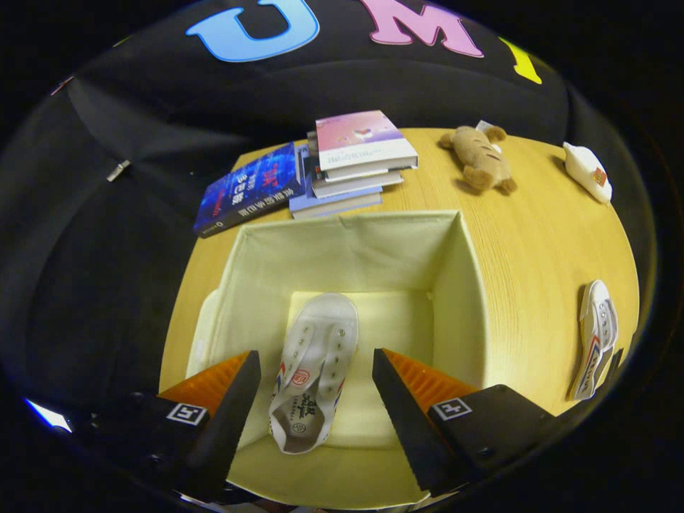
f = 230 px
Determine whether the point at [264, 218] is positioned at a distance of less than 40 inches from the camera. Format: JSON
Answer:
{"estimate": true}
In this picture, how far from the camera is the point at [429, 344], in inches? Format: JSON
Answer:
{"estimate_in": 10}
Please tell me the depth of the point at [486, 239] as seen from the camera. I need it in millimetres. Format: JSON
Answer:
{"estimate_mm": 331}
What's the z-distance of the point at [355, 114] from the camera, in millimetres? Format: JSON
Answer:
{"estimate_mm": 448}
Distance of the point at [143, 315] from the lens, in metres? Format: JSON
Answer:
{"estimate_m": 0.47}
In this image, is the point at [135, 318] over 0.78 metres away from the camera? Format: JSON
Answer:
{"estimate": false}
